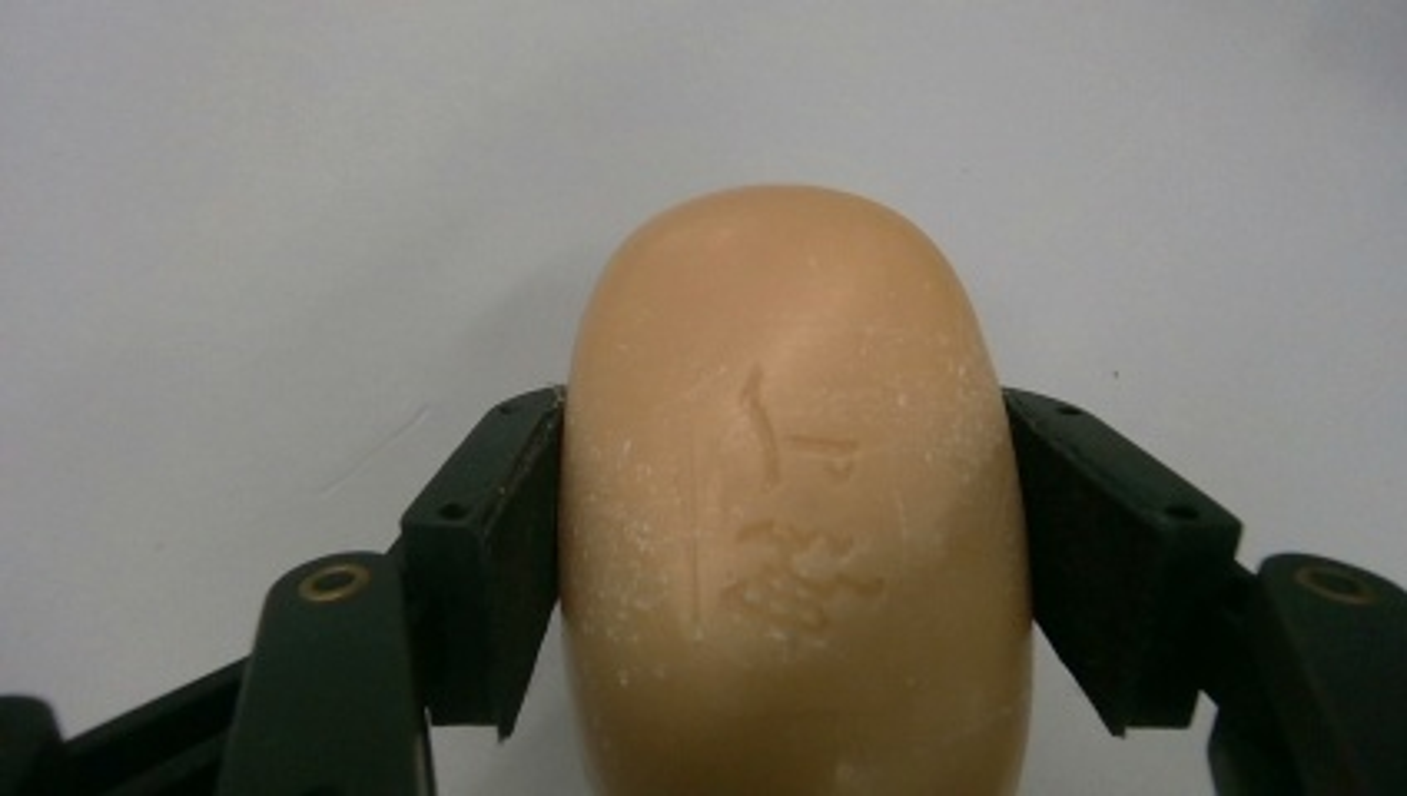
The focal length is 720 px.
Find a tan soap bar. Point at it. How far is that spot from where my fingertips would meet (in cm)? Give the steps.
Where the fingertips would meet: at (769, 439), depth: about 11.2 cm
Tan soap bar: at (798, 592), depth: about 6.9 cm
Forward = object depth - fingertip depth = 6.9 - 11.2 = -4.3 cm
Right of the fingertips: about -0.1 cm
Down from the fingertips: about 1.2 cm
Straight-line distance = sqrt(forward^2 + right^2 + down^2) = sqrt((-4.3)^2 + (-0.1)^2 + 1.2^2) = 4.5 cm
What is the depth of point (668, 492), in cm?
7.3
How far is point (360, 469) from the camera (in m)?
0.137
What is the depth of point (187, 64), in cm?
17.2
